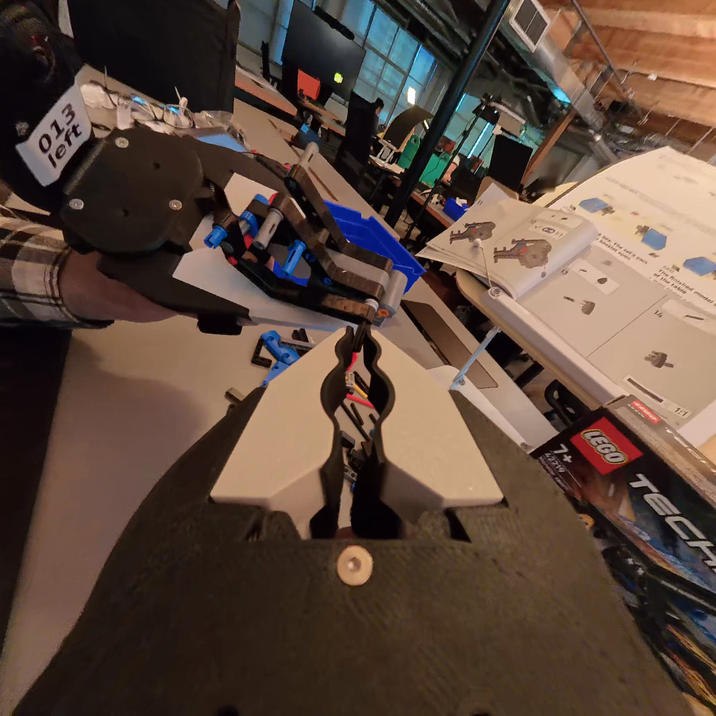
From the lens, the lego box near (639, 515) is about 19.6 centimeters away.
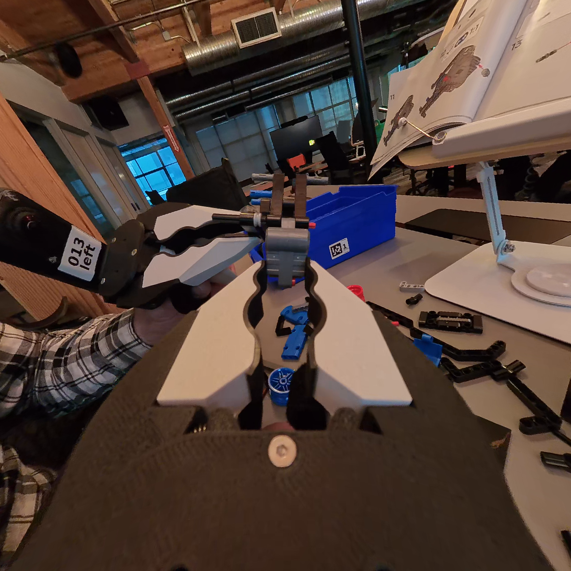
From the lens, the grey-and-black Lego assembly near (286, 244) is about 12.6 centimeters away.
